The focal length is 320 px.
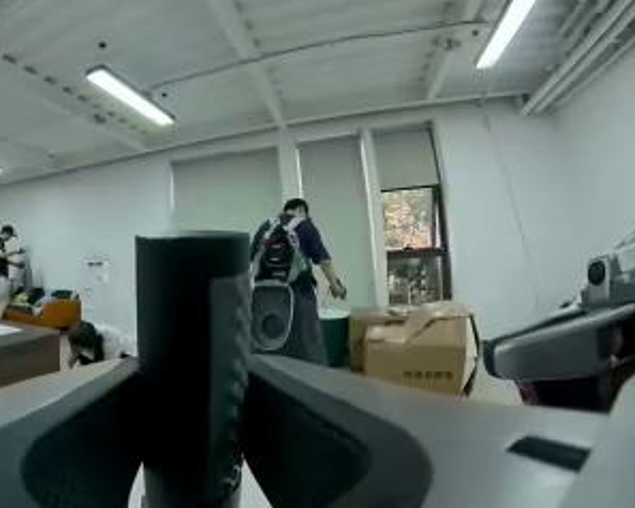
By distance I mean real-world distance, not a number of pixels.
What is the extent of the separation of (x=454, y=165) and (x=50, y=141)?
522.5cm

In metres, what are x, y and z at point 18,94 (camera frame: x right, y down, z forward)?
(-2.814, -1.555, 1.953)

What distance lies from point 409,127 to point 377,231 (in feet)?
4.26

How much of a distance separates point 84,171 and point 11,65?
2.58m

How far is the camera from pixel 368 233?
155.87 inches

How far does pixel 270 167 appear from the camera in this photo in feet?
12.86

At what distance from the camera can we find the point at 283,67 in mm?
2749

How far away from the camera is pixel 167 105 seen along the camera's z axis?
9.848 ft

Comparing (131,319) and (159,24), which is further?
(131,319)

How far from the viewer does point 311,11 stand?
202.6 cm

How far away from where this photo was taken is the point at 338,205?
396.7 centimetres

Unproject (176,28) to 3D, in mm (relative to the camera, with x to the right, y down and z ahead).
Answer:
(-923, -1680, 1858)

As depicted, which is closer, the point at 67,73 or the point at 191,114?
the point at 67,73

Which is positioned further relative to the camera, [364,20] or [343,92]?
[343,92]

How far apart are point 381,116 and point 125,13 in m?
3.03

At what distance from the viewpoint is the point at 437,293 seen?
4.05 metres

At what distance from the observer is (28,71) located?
169.1 cm

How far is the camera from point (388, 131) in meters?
3.89

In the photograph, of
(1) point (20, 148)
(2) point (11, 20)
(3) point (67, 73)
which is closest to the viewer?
(2) point (11, 20)

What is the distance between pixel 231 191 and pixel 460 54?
9.634 feet

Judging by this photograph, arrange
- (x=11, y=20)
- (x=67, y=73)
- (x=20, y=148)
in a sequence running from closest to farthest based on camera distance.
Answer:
(x=11, y=20), (x=67, y=73), (x=20, y=148)

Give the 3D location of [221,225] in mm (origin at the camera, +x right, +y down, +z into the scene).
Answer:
(-1184, -351, 3931)

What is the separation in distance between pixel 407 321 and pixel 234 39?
2.68 metres
